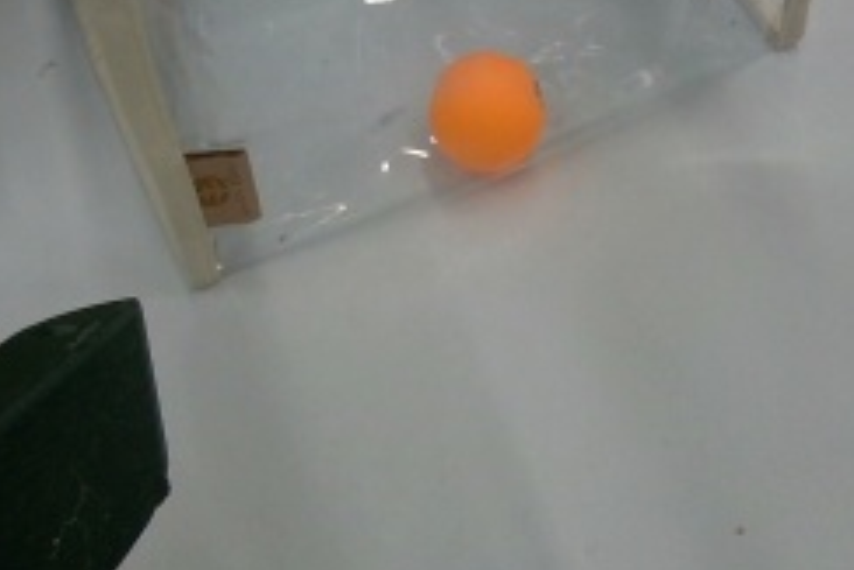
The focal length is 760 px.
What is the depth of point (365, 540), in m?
0.23
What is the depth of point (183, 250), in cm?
24.2
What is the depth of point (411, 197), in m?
0.27
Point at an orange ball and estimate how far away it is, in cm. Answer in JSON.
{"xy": [484, 99], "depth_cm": 24.4}
